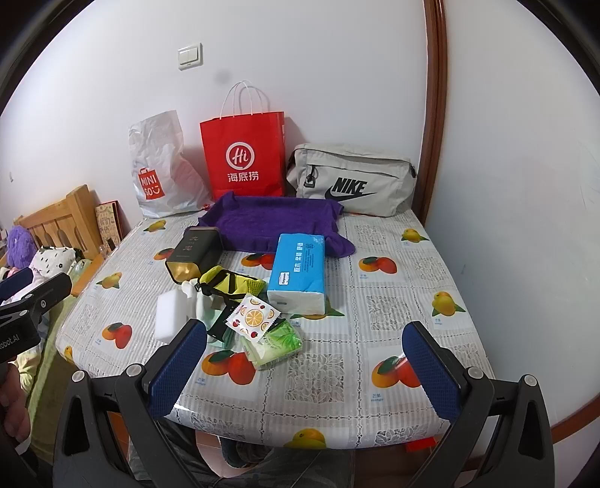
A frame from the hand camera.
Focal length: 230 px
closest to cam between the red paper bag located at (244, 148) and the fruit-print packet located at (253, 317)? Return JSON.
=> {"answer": "fruit-print packet"}
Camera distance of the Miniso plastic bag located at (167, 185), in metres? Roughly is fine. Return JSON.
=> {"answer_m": 0.56}
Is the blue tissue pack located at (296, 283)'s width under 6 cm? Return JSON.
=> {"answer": false}
